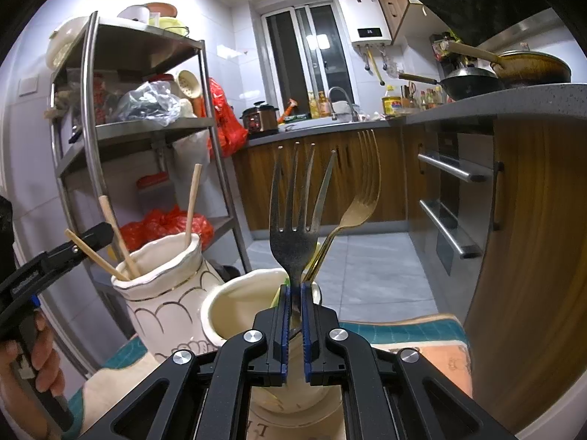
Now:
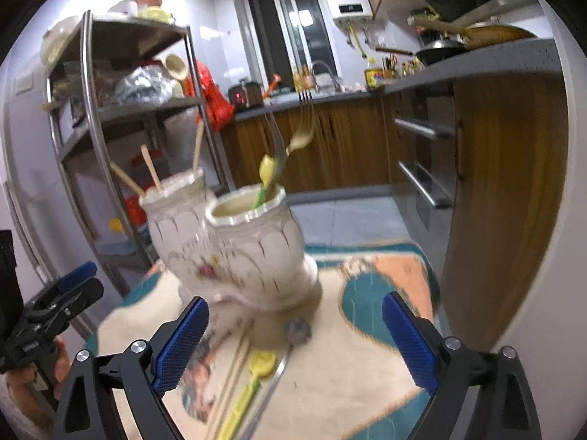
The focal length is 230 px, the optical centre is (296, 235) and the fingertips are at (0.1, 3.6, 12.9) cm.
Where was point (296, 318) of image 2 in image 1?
[320, 437]
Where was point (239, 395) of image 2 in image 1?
out of view
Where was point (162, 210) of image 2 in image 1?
[140, 298]
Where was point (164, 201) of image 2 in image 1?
[143, 288]
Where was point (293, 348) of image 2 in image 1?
out of view
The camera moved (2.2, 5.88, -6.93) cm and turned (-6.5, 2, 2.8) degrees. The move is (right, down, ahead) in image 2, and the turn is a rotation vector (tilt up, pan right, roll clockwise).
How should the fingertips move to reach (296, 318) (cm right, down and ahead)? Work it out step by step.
In image 1: (320, 437)
Lens distortion: too large to triangulate
Depth by eye ≈ 21.5 cm
Right of the camera ≈ 0.0 cm
Down from the camera ≈ 8.2 cm
Offset = (right, down, depth) - fingertips = (0.0, 8.2, 21.5) - (0.1, 3.6, 12.9) = (-0.1, 4.6, 8.6) cm
Would closing now pinch that exact spot? no
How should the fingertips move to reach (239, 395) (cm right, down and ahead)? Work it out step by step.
In image 1: out of view, so can't triangulate
Depth by eye ≈ 15.8 cm
Right of the camera ≈ -4.9 cm
Down from the camera ≈ 13.8 cm
Offset = (right, down, depth) - fingertips = (-4.9, 13.8, 15.8) - (0.1, 3.6, 12.9) = (-5.0, 10.2, 2.9) cm
Would closing now pinch that exact spot? no
